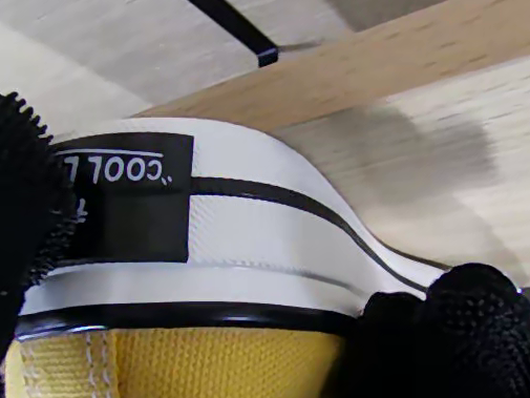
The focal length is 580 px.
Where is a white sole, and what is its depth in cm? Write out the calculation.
Position in the image: (284, 267)
Edges: (226, 124), (230, 325)
Size in pixels = √((230 - 226)² + (325 - 124)²) = 201 px
Actual size ≈ 3.5 cm
Depth = focal length × actual size / size in pixels = 580 × 3.5 / 201 = 10.1 cm
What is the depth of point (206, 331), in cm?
9.2
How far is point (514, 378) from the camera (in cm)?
9.3
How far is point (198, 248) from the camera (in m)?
0.09
